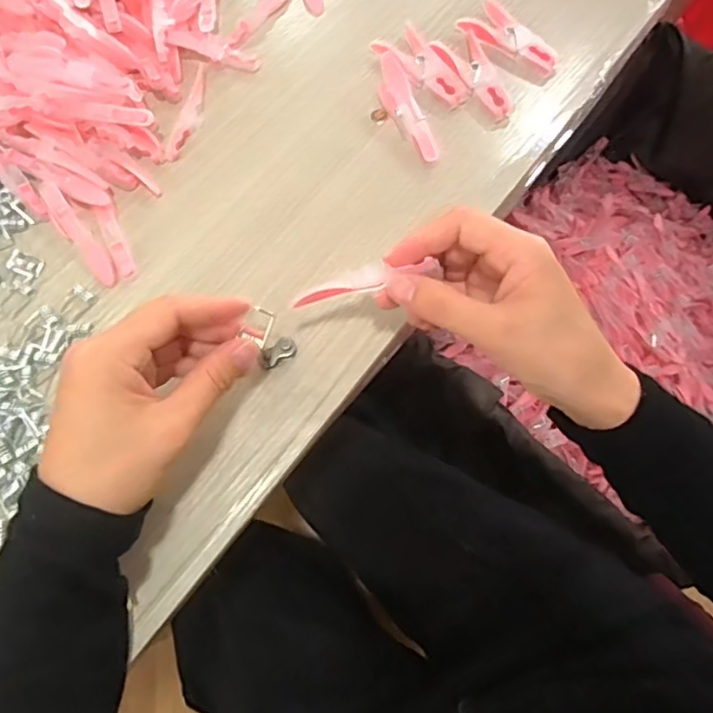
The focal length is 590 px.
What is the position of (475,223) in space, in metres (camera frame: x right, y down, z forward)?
(0.059, -0.066, 0.287)

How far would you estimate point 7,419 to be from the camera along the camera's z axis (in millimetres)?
339

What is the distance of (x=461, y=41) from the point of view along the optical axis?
0.42 metres

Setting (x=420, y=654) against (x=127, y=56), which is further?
(x=420, y=654)

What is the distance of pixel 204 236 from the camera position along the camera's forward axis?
1.251 feet

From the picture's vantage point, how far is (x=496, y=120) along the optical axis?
15.70 inches

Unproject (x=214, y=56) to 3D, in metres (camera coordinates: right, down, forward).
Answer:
(-0.103, -0.219, 0.410)

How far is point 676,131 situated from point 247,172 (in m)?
0.81

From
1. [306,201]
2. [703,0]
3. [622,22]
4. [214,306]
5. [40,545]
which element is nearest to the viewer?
[40,545]

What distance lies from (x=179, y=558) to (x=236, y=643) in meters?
0.25

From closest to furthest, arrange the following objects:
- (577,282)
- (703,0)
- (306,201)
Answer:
(306,201) < (577,282) < (703,0)

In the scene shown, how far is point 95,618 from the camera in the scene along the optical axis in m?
0.27

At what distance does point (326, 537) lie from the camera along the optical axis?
2.046 ft

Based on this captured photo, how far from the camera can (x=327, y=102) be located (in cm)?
40.8

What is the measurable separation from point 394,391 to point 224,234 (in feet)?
1.52

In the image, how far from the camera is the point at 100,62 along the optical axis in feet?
1.24

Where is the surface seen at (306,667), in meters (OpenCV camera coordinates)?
(-0.043, 0.259, 0.531)

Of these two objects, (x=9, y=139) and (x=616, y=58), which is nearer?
(x=9, y=139)

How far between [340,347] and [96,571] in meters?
0.17

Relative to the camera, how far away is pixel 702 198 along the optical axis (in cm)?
99.8

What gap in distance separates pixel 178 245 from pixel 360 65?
0.614 ft

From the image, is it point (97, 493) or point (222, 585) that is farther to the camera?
point (222, 585)

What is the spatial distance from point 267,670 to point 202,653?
137 mm
